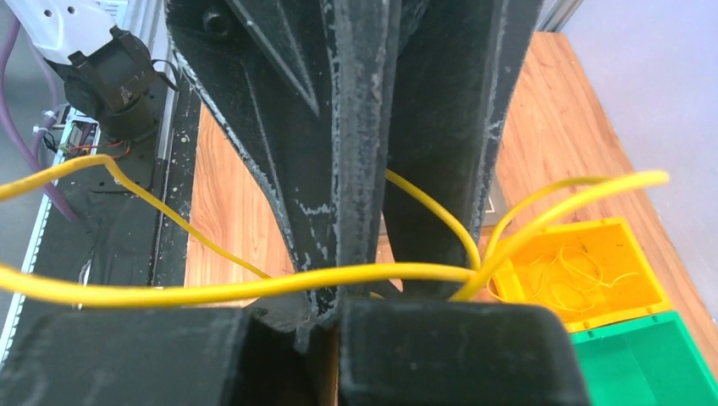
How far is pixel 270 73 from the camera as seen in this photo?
7.5cm

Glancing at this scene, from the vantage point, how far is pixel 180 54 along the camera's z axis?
83 millimetres

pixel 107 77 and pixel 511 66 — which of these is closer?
pixel 511 66

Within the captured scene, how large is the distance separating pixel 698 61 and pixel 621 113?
129 mm

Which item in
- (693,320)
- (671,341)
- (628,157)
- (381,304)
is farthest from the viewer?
(628,157)

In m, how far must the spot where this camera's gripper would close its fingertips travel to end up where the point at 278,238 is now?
0.33

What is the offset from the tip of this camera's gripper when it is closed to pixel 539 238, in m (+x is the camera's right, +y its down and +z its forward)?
(0.232, 0.029, 0.295)

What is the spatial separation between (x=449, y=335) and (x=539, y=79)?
773 mm

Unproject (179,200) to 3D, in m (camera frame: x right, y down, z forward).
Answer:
(-0.230, 0.000, 0.473)

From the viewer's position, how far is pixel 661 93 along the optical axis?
1.864 ft

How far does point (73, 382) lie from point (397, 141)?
0.07 metres

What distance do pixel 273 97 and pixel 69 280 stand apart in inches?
17.72

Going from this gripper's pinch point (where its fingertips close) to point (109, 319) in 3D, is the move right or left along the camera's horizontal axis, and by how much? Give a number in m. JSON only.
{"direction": "left", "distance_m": 0.017}

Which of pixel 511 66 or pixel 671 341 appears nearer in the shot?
pixel 511 66

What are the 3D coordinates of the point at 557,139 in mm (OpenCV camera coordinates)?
(346, -104, 618)

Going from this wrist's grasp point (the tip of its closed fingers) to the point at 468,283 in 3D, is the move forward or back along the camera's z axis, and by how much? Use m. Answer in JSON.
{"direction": "back", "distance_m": 0.078}

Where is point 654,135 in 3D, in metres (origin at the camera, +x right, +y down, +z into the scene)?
(0.483, -0.106, 0.581)

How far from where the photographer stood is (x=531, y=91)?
2.172 ft

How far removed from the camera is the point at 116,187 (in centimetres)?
44.5

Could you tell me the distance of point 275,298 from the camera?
8.4cm

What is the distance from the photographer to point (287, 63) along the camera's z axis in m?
0.07

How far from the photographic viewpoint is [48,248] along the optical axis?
40.5 centimetres

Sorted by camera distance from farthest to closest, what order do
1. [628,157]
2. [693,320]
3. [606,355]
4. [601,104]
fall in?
[601,104]
[628,157]
[693,320]
[606,355]

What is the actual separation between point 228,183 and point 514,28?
463mm

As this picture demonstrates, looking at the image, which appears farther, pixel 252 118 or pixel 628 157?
pixel 628 157

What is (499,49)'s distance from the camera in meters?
0.07

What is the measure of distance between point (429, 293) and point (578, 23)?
86.5cm
